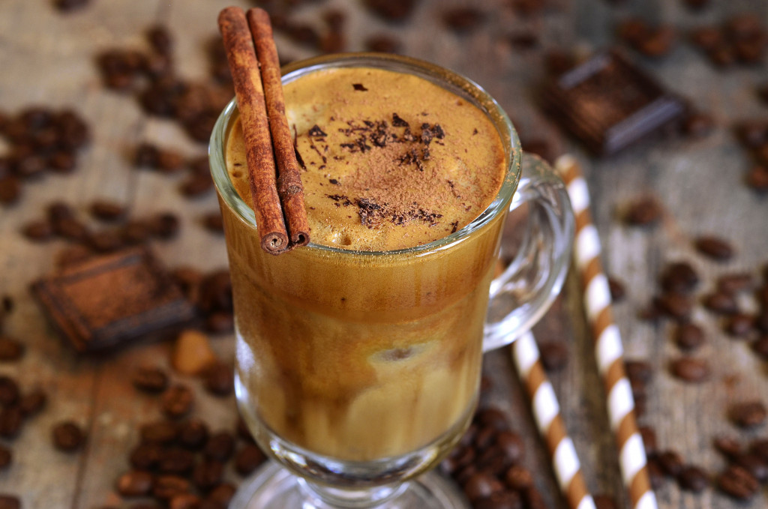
In camera coordinates, the mug handle at x=532, y=256 has a depth of 370 mm.
The distance between the camera and the cinnamon stick at x=255, y=129 comes out to 299 mm.
Point x=140, y=276 is farther from the camera than point x=455, y=278 by 136 mm.
